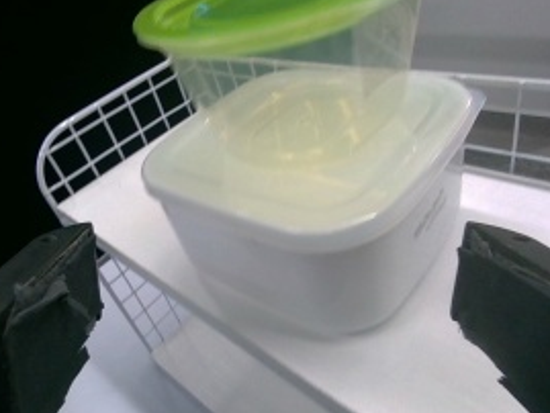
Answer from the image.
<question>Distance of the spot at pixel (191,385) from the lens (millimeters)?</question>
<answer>392 mm</answer>
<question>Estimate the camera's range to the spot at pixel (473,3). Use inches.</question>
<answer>58.8 in</answer>
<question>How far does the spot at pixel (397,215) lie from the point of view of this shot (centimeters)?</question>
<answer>15.4 cm</answer>
